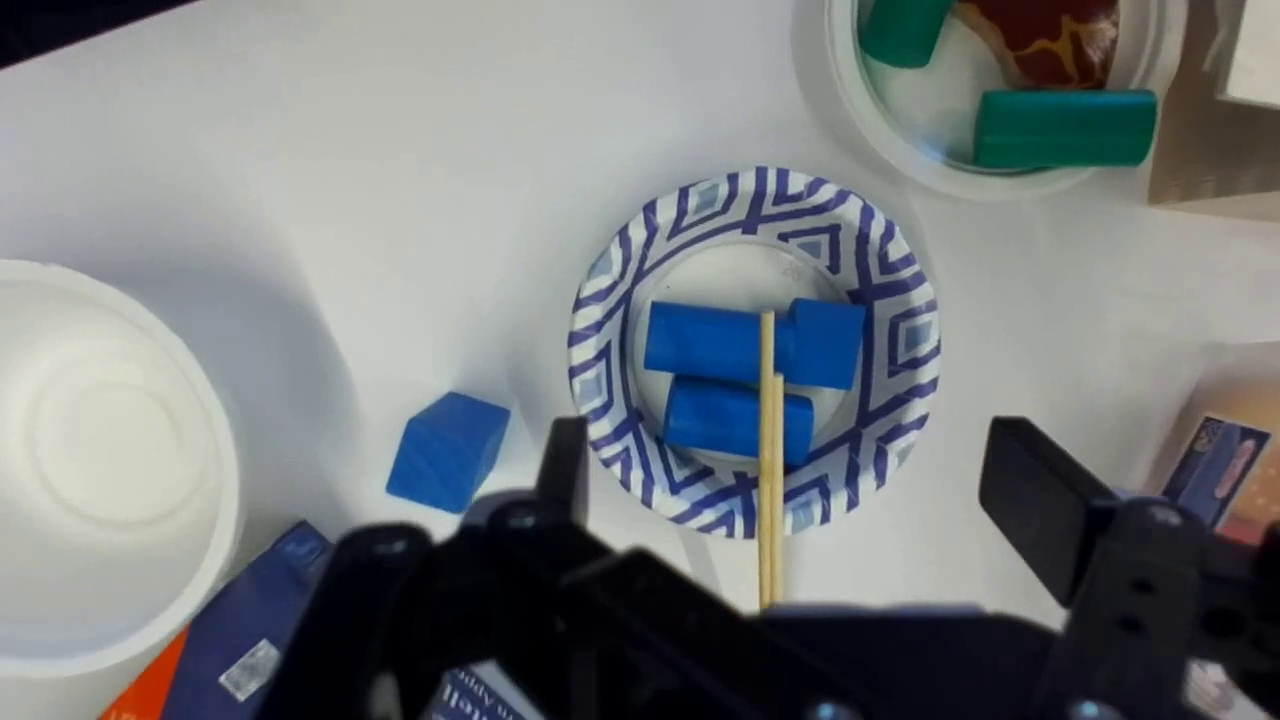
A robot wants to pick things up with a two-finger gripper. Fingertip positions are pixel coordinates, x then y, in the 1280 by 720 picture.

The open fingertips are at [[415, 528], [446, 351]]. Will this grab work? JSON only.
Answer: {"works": true}

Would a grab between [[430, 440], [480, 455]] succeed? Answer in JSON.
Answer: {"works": false, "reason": "too_narrow"}

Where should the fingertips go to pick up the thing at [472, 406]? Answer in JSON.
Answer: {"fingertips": [[389, 427], [520, 468]]}

